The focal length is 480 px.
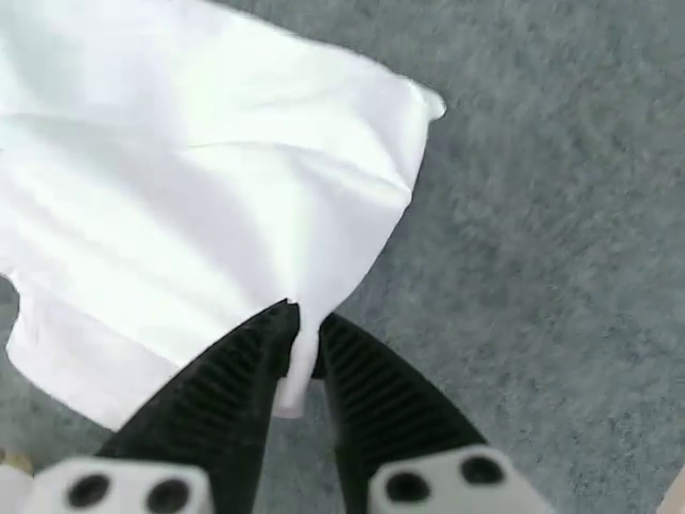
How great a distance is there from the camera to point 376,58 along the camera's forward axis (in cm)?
27.3

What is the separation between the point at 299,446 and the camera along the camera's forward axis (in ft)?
0.986

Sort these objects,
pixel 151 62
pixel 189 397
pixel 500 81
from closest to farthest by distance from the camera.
pixel 189 397, pixel 151 62, pixel 500 81

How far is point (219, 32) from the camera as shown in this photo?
0.779 feet

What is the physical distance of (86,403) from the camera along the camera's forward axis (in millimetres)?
239

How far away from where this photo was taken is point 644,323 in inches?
14.04

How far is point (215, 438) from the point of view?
85 mm

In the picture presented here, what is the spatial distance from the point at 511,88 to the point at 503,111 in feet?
0.048

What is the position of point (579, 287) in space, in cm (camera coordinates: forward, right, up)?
(33.5, 16.7, -2.6)

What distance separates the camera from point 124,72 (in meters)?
0.229

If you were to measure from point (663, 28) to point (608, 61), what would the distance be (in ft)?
0.164

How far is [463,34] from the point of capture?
0.939 ft

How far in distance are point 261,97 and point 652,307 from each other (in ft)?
1.025

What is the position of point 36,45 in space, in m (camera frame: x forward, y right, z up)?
(0.219, -0.135, 0.092)

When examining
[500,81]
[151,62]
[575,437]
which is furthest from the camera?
[575,437]

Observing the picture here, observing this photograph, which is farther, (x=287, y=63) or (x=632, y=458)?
(x=632, y=458)

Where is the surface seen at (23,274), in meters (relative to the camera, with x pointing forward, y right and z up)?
(0.219, -0.141, -0.011)

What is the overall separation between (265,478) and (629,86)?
0.343 m

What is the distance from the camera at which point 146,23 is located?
229 mm

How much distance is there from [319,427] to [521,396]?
145 millimetres

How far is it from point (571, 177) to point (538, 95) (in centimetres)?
5.7

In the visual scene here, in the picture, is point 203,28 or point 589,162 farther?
point 589,162
